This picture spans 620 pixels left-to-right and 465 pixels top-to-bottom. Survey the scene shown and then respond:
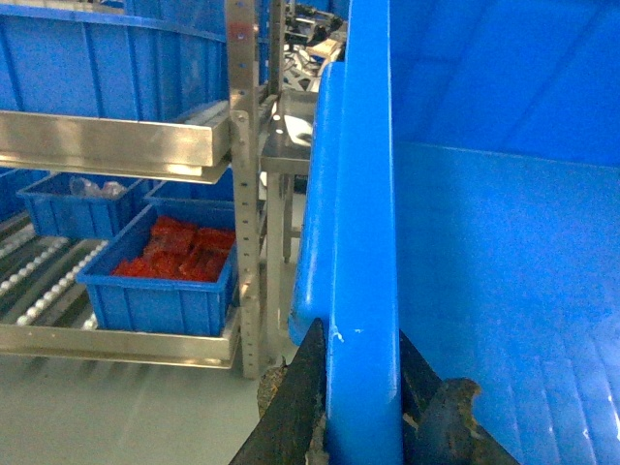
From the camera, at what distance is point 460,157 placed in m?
0.31

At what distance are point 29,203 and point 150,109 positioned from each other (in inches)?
37.19

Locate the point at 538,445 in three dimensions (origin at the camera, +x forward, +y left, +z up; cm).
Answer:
(21.4, -11.9, -11.3)

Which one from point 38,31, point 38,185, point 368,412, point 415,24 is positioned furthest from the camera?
point 38,185

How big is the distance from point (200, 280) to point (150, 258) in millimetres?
167

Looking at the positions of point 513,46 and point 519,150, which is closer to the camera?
point 513,46

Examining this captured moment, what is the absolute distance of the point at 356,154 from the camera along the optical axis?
102mm

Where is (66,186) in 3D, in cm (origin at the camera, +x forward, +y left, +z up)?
(144.5, 94.2, 20.0)

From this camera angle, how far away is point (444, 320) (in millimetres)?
249

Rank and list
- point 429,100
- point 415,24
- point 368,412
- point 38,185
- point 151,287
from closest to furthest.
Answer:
point 368,412 → point 415,24 → point 429,100 → point 151,287 → point 38,185

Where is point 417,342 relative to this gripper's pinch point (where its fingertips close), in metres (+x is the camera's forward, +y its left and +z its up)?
(0.124, -0.046, -0.036)

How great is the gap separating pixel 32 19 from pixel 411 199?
62.9 centimetres

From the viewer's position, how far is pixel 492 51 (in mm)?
233

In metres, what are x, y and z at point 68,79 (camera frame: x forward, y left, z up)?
(0.607, 0.393, 0.251)

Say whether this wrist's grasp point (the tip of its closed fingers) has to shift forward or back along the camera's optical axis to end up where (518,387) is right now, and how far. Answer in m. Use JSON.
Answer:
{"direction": "forward", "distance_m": 0.131}

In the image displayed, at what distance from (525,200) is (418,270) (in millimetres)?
101

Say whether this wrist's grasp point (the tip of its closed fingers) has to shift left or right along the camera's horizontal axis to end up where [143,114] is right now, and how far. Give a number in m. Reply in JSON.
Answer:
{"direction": "left", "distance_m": 0.302}

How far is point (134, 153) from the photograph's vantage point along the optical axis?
662mm

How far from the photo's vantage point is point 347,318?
0.08 m

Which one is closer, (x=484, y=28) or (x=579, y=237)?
(x=484, y=28)

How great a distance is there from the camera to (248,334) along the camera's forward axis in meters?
1.11

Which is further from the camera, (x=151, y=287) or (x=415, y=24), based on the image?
(x=151, y=287)

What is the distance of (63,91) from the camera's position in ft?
2.02

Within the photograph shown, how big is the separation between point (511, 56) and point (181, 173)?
0.58 meters

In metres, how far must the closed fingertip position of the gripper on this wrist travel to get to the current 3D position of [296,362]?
0.03

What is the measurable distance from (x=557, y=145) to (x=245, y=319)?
2.967ft

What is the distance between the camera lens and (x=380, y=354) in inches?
3.05
